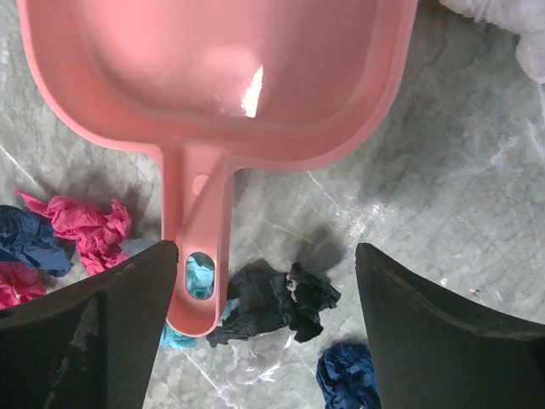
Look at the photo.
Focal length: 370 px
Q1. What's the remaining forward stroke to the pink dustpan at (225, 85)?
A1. Close to 5.5 centimeters.

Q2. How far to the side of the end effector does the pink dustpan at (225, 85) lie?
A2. About 1.7 centimeters left, I think.

